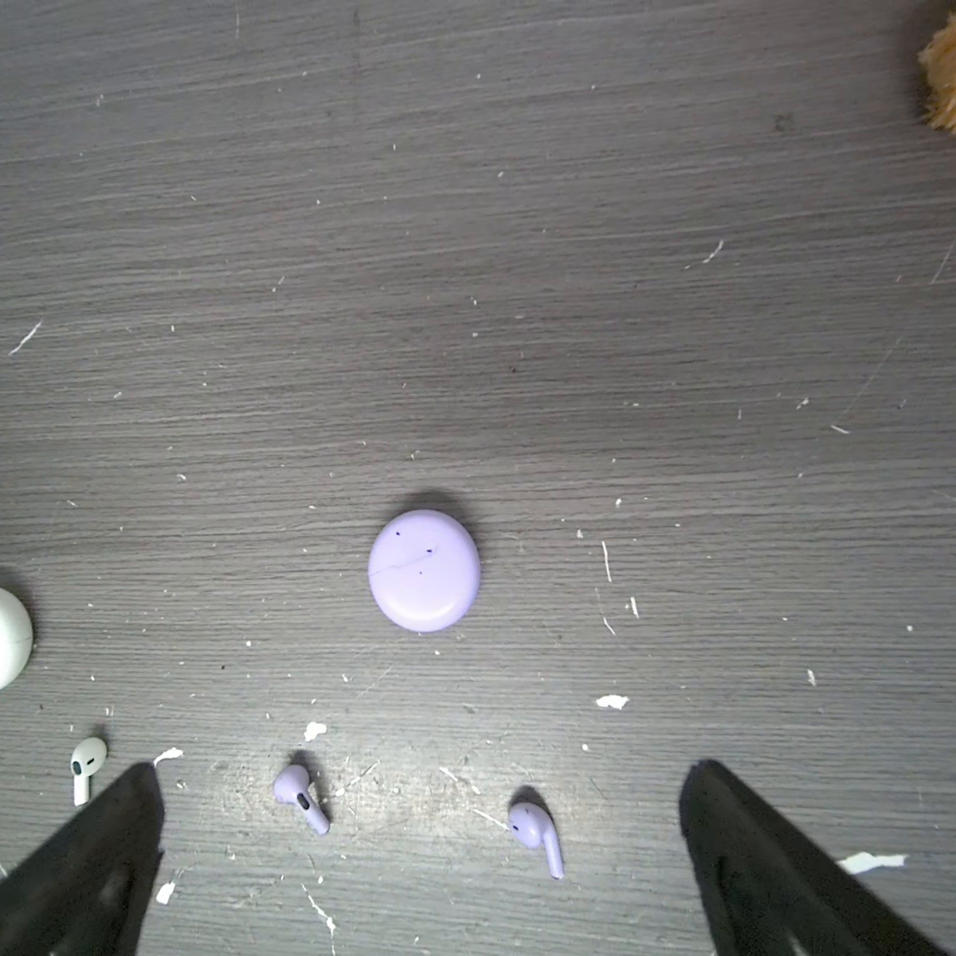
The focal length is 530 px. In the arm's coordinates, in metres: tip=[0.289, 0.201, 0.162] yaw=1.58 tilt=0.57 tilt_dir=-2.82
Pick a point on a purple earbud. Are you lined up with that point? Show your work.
Purple earbud: pixel (533, 828)
Spot straight below the gripper: (486, 627)
Offset right in the picture ≈ 0.019 m
Offset up in the picture ≈ -0.076 m
Picture right, in the arm's axes = (cos(yaw), sin(yaw)) = (cos(1.58), sin(1.58)) = (-0.009, 1.000)
Picture up, in the arm's axes = (-sin(yaw), cos(yaw)) = (-1.000, -0.009)
Move = offset right × picture right + offset up × picture up = 0.019 × (-0.009, 1.000) + (-0.076) × (-1.000, -0.009) = (0.076, 0.020) m
Goal = tip + move = (0.289, 0.201) + (0.076, 0.020) = (0.365, 0.221) m
Length of the move = √(0.076² + 0.020²) = 0.079 m
Lined up (within 0.02 m)? 0.079 ≥ 0.02, so no
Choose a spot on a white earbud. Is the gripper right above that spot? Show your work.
White earbud: pixel (86, 762)
Spot straight below the gripper: (486, 627)
Offset right in the picture ≈ -0.189 m
Offset up in the picture ≈ -0.061 m
Picture right, in the arm's axes = (cos(yaw), sin(yaw)) = (cos(1.58), sin(1.58)) = (-0.009, 1.000)
Picture up, in the arm's axes = (-sin(yaw), cos(yaw)) = (-1.000, -0.009)
Move = offset right × picture right + offset up × picture up = -0.189 × (-0.009, 1.000) + (-0.061) × (-1.000, -0.009) = (0.063, -0.188) m
Goal = tip + move = (0.289, 0.201) + (0.063, -0.188) = (0.352, 0.013) m
Length of the move = √(0.063² + (-0.188)²) = 0.198 m
Lined up (within 0.02 m)? 0.198 ≥ 0.02, so no
